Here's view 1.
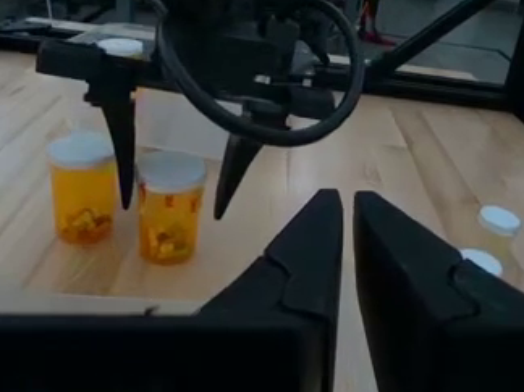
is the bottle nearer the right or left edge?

left

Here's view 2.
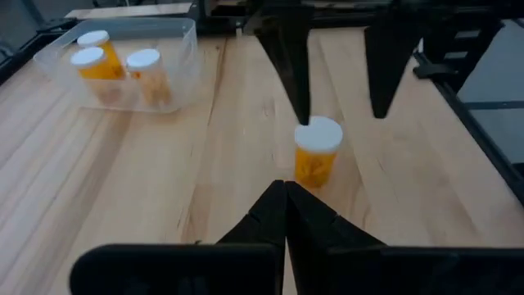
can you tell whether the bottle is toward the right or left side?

left

